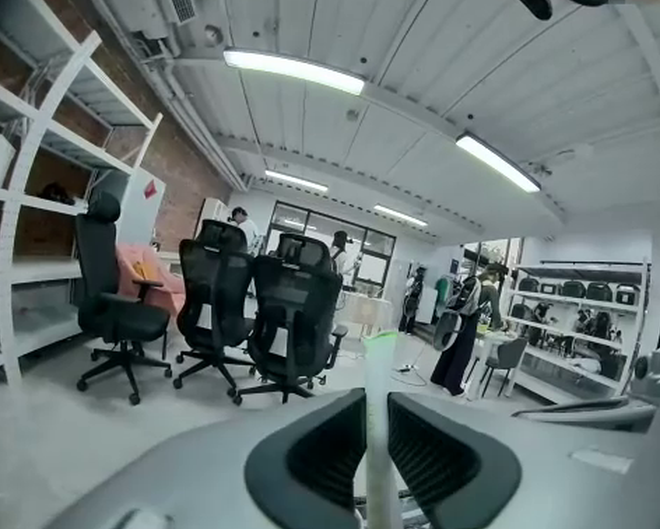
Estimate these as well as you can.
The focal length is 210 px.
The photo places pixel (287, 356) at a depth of 3.7 feet.
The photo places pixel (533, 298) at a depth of 7.4 feet.
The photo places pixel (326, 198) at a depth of 16.1 feet.
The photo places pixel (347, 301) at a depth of 10.1 feet.
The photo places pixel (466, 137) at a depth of 5.1 feet.
